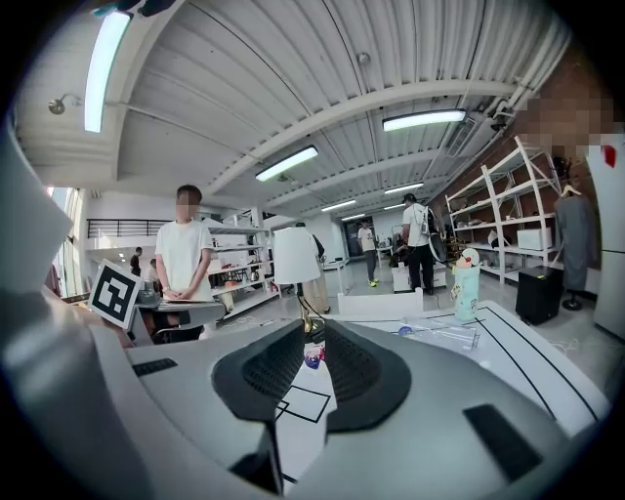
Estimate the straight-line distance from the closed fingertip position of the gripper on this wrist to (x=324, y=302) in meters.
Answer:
2.43

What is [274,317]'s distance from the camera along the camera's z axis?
2.48 meters

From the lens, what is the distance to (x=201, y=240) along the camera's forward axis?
92.8cm

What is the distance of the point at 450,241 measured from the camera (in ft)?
10.82

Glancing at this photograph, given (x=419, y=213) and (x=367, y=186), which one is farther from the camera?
(x=367, y=186)

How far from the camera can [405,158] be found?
2.77 meters

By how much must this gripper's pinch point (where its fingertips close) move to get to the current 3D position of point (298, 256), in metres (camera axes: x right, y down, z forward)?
(-0.047, -0.029, 0.341)

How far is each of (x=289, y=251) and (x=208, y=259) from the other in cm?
86.5

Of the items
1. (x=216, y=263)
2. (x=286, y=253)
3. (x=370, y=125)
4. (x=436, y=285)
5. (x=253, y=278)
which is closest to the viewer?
(x=286, y=253)

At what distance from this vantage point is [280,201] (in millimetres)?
4235

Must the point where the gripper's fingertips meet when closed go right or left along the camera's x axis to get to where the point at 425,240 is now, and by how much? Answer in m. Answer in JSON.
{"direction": "right", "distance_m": 1.703}

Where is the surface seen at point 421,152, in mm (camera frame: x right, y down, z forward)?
(2416, -2198, 2593)

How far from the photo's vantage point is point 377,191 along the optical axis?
15.434 feet

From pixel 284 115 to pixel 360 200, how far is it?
3940 millimetres

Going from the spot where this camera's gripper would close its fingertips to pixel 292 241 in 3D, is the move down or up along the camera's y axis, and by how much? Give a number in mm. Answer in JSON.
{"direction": "up", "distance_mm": 75}

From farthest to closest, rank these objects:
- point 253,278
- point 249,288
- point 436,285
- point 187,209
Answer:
point 249,288
point 253,278
point 436,285
point 187,209

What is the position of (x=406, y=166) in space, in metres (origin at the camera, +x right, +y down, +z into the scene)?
(2.427, -2.198, 3.274)

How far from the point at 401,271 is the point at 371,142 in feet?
8.33

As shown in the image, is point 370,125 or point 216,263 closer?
point 370,125

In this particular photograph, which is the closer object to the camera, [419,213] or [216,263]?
[419,213]

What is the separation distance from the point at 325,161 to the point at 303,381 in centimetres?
336.6

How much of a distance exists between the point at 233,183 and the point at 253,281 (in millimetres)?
2261

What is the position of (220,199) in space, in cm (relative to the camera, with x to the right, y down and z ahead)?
(-232.3, -119.0, 311.7)

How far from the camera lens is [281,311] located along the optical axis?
2.79 metres

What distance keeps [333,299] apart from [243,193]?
11.317ft

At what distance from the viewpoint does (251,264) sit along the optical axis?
10.238 ft

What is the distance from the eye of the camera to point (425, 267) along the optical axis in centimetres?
208.3
